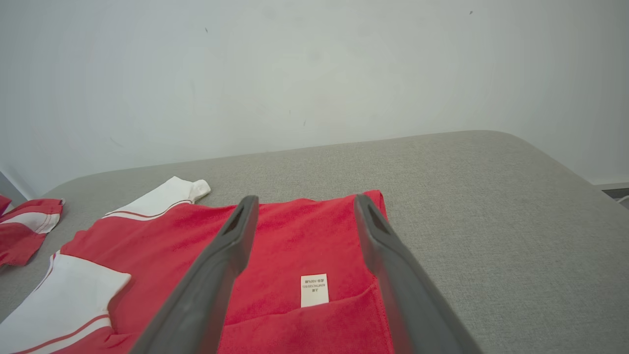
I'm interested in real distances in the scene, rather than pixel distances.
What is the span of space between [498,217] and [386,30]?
0.44m

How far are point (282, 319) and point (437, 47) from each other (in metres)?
0.60

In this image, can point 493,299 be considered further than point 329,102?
No

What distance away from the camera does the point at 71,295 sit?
24.7cm

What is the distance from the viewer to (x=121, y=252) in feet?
0.94

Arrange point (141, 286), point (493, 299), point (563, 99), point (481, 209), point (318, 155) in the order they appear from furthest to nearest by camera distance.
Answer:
point (563, 99)
point (318, 155)
point (481, 209)
point (141, 286)
point (493, 299)

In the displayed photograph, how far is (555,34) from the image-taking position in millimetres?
490

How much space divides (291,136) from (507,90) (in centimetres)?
54.2

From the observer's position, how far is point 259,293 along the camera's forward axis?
22.8 cm

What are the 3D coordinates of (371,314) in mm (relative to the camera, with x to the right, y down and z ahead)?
(47, 113, 193)

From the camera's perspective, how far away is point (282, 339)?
0.19 m

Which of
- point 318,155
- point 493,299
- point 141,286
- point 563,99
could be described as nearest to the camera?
point 493,299

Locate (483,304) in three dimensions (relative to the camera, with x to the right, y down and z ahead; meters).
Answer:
(0.146, 0.110, 0.200)

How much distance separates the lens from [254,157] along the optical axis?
19.26 inches

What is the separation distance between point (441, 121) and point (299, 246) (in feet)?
1.75

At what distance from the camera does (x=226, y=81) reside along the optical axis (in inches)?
23.06

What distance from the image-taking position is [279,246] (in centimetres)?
27.0

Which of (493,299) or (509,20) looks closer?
(493,299)

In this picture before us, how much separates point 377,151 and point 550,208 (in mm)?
247

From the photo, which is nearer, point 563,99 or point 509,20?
point 509,20

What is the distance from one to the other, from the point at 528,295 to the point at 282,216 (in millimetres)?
252

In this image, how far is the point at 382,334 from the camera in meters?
0.18

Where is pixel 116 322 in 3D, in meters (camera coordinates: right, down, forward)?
(-0.190, 0.142, 0.223)
